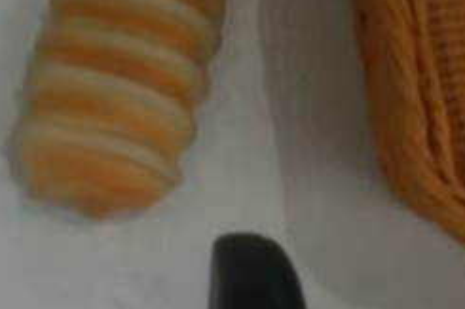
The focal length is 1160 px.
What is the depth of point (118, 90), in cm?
39.9
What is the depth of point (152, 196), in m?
0.398
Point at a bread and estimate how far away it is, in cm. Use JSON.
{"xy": [118, 78], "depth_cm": 40.1}
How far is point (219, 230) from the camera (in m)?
0.428
